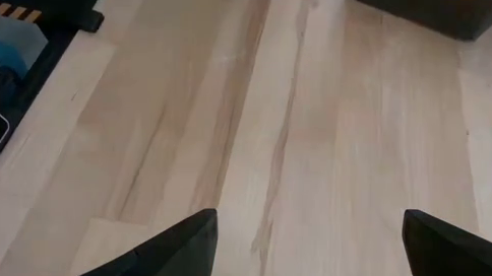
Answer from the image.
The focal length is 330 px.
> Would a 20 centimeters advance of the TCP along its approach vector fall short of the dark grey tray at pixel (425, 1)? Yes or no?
yes
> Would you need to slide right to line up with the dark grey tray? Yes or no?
yes
